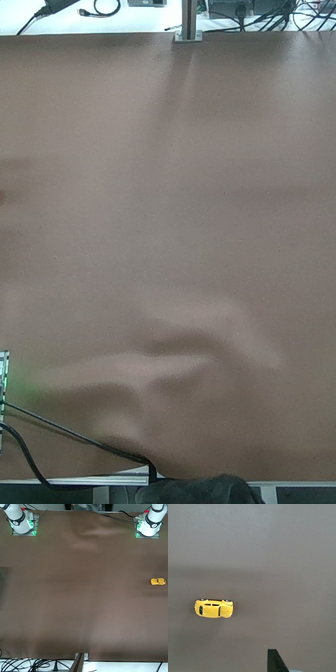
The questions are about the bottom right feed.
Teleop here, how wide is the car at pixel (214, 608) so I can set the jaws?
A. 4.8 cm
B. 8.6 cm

A.

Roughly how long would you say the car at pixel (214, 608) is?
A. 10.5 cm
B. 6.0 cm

A.

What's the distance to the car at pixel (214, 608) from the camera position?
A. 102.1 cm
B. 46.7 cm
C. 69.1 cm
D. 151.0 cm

B.

